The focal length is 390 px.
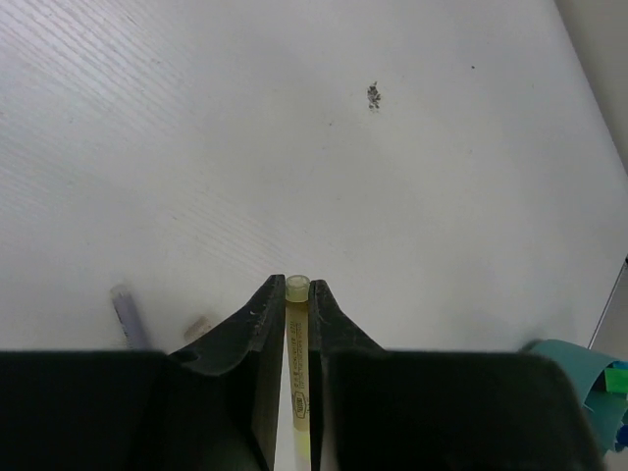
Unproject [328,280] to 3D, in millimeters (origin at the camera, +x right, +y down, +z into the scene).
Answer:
(15, 33, 323)

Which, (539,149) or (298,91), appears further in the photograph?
(539,149)

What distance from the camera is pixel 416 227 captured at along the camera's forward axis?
0.370 m

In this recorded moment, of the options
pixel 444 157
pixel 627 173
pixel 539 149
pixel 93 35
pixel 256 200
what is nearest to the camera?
pixel 93 35

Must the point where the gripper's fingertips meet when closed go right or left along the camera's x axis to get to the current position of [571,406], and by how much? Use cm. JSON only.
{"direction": "right", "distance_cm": 2.7}

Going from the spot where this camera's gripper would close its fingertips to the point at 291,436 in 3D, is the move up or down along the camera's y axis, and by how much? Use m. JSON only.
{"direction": "down", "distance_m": 0.152}

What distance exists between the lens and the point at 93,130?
0.216 meters

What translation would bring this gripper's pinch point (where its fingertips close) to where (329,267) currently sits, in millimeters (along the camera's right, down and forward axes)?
(21, 5, 172)

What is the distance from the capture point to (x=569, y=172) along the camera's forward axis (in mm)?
512

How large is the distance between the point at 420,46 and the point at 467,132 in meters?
0.102

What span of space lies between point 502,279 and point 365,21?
33.6 cm

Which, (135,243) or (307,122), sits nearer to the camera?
(135,243)

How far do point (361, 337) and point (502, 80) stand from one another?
41.7 centimetres

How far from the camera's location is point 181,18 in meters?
0.231

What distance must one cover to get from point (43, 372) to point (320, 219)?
0.915 ft

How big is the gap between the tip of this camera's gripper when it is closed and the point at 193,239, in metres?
0.131

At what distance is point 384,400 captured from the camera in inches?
1.25

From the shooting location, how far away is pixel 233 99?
25.6 centimetres

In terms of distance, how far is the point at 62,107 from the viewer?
20.7 cm

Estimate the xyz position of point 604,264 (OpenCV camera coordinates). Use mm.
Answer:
(485, 38, 623)

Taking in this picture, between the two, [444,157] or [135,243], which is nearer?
[135,243]

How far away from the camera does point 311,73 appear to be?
11.17 inches

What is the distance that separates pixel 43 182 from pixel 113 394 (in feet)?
0.731

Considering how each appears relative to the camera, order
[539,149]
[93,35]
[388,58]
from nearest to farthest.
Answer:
[93,35]
[388,58]
[539,149]

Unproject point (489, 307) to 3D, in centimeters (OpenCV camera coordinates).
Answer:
(21.6, 8.0, 46.0)

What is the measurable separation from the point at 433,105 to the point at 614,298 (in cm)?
65.8

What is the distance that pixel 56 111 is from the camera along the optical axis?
0.205 m
